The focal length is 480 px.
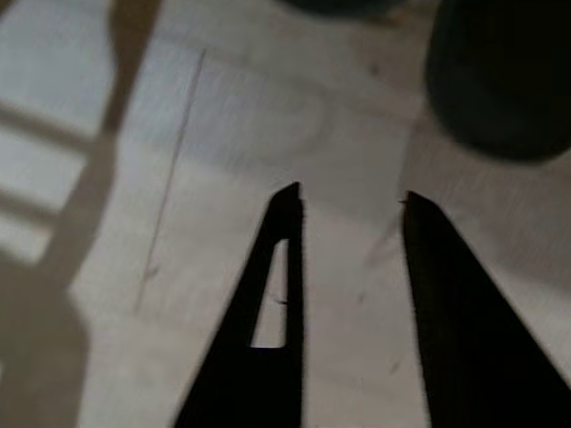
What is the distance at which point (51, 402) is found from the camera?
0.39m

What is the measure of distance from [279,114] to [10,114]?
178 millimetres

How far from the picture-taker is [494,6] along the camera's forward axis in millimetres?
180

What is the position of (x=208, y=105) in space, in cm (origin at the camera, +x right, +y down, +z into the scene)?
(-4.9, -6.9, 30.6)

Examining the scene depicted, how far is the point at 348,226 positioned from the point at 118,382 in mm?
220

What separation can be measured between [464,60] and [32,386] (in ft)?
1.28

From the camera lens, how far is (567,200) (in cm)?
29.7

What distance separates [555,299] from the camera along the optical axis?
12.55 inches

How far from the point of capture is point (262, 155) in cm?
31.2

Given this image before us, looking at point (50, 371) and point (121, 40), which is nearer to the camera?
point (121, 40)

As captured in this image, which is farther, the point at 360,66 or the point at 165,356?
the point at 165,356

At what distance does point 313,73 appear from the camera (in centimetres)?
29.2

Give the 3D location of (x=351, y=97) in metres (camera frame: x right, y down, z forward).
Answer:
(0.041, -0.073, 0.294)

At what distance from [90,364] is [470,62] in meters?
0.34

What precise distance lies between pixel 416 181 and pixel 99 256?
228 mm

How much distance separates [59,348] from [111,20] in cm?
24.3

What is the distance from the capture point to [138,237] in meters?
0.34

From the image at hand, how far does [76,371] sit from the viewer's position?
377mm

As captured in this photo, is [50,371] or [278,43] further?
[50,371]

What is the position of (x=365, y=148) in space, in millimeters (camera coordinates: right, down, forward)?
(51, -42, 303)

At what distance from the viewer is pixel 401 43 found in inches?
11.03
